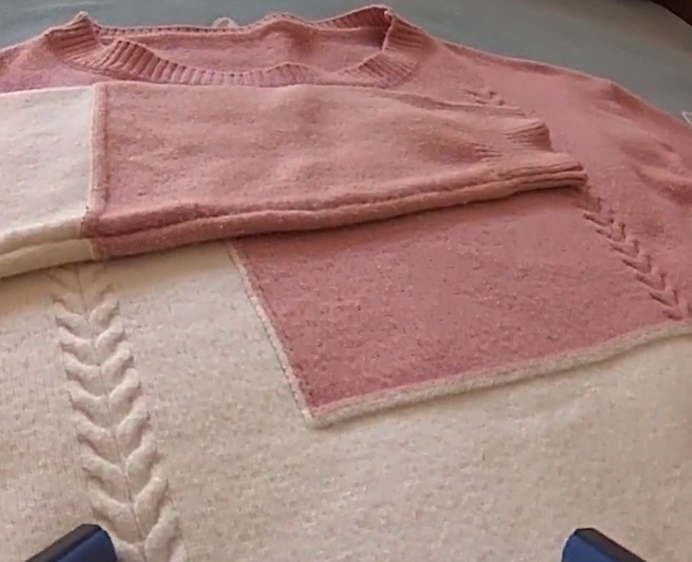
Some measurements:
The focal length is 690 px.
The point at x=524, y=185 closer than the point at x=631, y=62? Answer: Yes.
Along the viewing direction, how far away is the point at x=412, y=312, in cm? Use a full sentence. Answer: Looking through the camera, the point at x=412, y=312 is about 23.0cm away.
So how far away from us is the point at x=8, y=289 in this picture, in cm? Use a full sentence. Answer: Relative to the camera, the point at x=8, y=289 sits at a depth of 19.7cm.
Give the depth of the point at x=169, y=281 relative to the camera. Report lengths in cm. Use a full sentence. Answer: Measured from the camera, the point at x=169, y=281 is 21.6cm away.
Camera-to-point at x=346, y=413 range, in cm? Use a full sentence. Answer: The estimated depth of the point at x=346, y=413 from the camera is 19.0cm.
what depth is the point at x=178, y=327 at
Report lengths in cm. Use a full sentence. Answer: Seen from the camera, the point at x=178, y=327 lies at a depth of 20.1cm.
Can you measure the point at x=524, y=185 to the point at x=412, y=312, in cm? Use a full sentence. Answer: The Euclidean distance from the point at x=524, y=185 to the point at x=412, y=312 measures 11.3cm.
